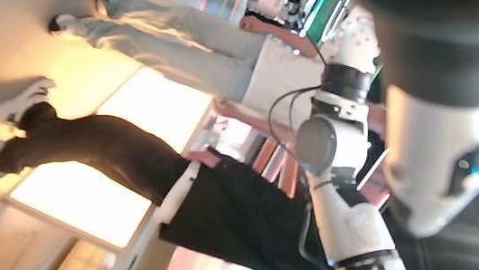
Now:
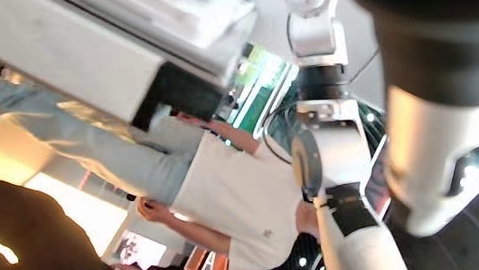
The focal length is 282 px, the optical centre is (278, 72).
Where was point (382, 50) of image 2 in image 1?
on the gripper
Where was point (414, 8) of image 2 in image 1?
on the gripper
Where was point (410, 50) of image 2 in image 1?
on the gripper
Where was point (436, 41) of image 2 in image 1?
on the gripper
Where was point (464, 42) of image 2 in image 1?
on the gripper
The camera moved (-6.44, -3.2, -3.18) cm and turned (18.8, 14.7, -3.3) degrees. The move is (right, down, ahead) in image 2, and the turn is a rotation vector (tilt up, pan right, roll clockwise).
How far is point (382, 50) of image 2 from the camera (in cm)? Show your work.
Match in image 1: it moves with the camera, so can't triangulate
Estimated depth ≈ 8.0 cm
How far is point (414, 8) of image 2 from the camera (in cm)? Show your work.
Match in image 1: it moves with the camera, so can't triangulate
Estimated depth ≈ 6.0 cm
